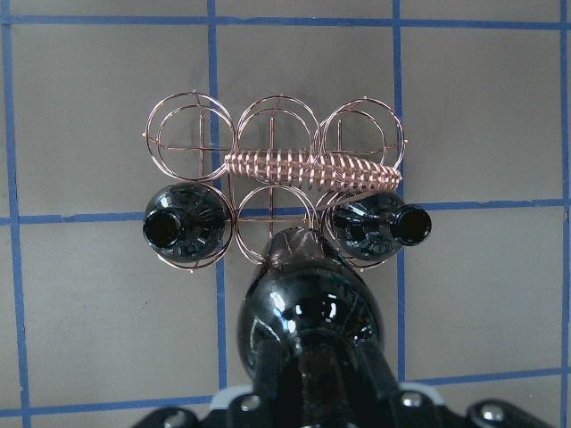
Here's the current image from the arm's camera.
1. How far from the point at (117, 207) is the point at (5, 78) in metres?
~0.200 m
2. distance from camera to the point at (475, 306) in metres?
0.566 m, roughly.
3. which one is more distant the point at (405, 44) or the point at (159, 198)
The point at (405, 44).
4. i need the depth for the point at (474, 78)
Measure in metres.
About 0.550 m.
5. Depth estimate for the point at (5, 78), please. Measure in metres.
Roughly 0.490 m from the viewpoint.
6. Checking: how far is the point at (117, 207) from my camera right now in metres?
Looks like 0.512 m.
